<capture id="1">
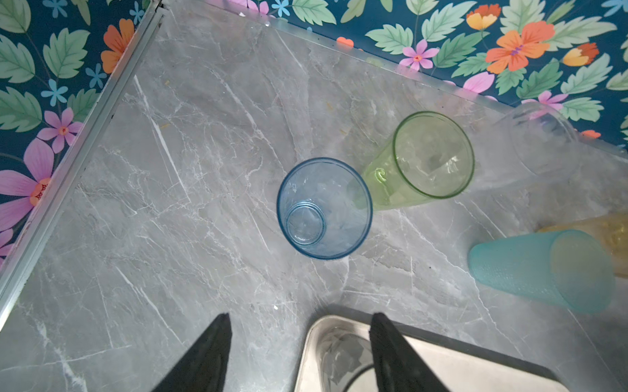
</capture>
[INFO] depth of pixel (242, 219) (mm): 318
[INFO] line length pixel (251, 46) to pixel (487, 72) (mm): 409
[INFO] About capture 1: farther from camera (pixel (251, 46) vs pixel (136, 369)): pixel (251, 46)
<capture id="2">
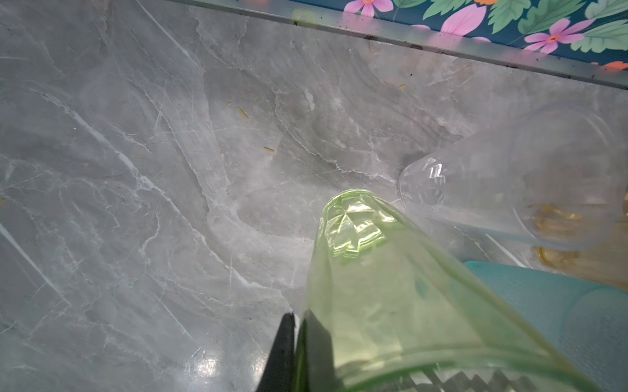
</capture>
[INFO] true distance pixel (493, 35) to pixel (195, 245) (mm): 440
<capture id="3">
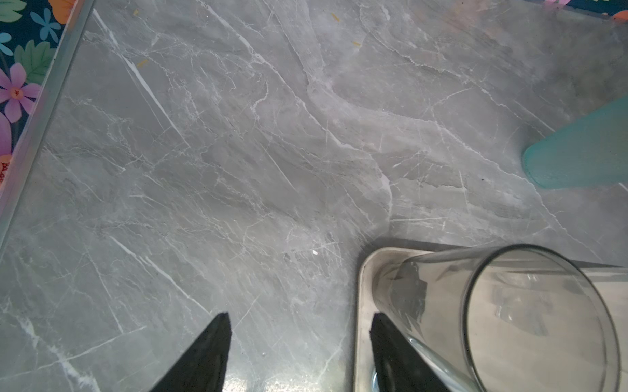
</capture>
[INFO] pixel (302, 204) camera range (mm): 259
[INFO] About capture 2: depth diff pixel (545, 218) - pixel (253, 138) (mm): -107
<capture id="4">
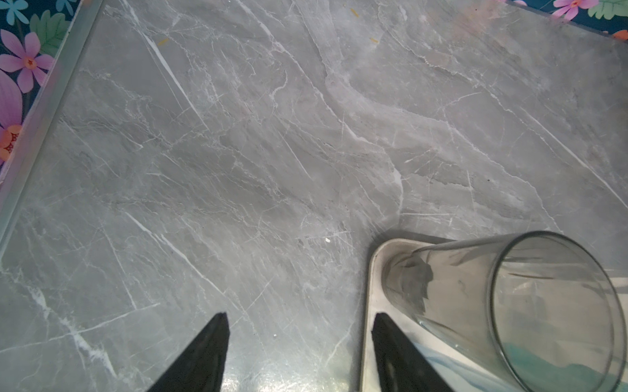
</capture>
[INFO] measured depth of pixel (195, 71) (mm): 263
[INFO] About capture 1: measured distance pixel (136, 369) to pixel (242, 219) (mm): 203
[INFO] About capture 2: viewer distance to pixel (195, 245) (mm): 240
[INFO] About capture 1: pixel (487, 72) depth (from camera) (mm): 416
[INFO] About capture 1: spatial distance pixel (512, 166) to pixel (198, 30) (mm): 472
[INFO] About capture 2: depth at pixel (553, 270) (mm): 307
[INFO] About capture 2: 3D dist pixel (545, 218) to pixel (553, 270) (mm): 244
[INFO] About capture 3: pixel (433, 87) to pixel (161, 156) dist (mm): 351
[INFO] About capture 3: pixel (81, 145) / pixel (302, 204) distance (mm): 245
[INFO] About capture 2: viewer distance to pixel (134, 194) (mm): 231
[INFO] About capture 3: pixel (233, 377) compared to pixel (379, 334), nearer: pixel (379, 334)
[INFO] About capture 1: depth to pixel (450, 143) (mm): 246
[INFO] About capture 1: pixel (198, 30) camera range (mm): 369
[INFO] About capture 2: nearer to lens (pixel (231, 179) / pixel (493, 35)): pixel (231, 179)
